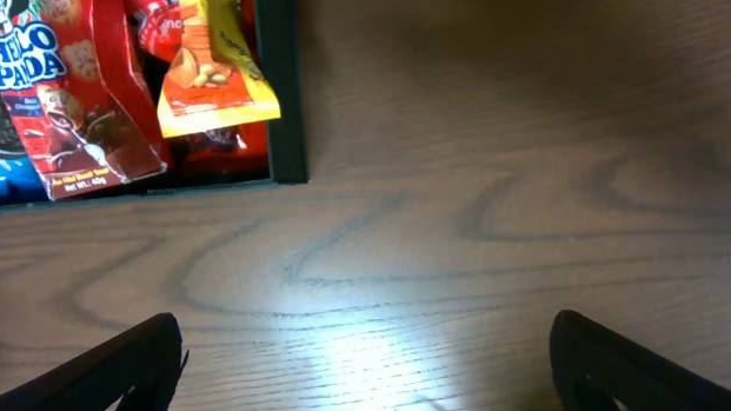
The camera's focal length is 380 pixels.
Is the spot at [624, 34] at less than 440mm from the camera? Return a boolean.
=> True
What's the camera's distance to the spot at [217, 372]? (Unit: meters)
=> 0.307m.
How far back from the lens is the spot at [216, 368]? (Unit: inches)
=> 12.1in.
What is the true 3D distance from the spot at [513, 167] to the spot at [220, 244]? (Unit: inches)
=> 9.1in.
